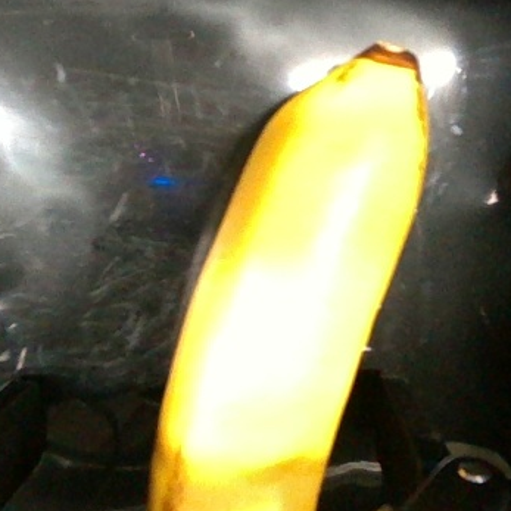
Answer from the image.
sideways move to the banana at (304,255) = right: 2.1 centimetres
Wrist-cam up/down from the gripper's centerline toward the banana at (304,255) = up
